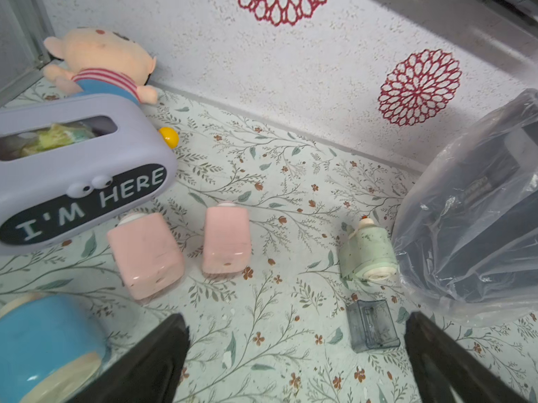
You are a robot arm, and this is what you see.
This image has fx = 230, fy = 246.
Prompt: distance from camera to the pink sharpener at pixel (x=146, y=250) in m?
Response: roughly 0.230 m

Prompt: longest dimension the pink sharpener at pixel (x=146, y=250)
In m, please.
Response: roughly 0.081 m

